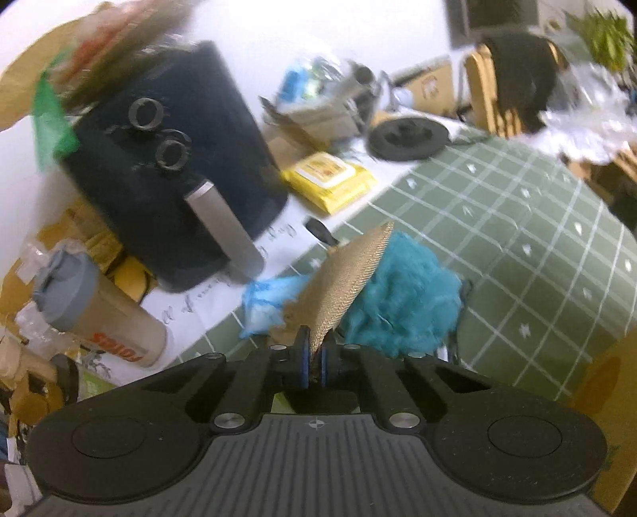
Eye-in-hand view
Query: which one closer to camera, the point at x=301, y=74 or the point at x=128, y=113?
Result: The point at x=128, y=113 is the nearer one.
Query: What's the 3D distance the point at x=565, y=228 to the point at x=111, y=82?
Result: Roughly 562 millimetres.
Query: depth of the point at x=252, y=414
Result: Around 63 millimetres.
Query: Straight-line distance, the point at x=128, y=113 to the point at x=210, y=226?
Result: Straight line: 155 millimetres.
Query: Length of the straight line joining the point at x=301, y=74 and the point at x=252, y=414?
Result: Just about 476 millimetres.
